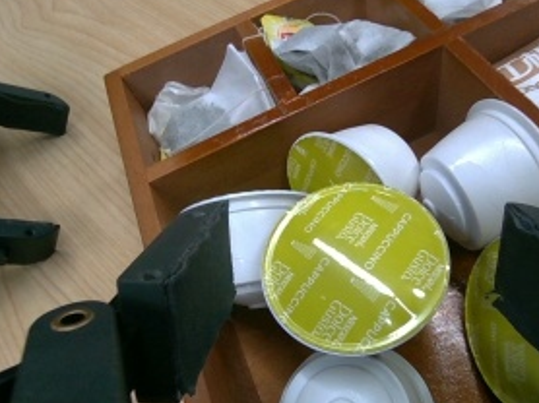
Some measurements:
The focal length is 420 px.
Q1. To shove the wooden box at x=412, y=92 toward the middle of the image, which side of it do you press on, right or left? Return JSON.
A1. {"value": "right"}

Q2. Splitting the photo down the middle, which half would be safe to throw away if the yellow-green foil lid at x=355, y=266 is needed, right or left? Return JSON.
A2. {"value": "left"}

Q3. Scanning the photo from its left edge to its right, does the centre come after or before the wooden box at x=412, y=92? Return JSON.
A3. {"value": "before"}

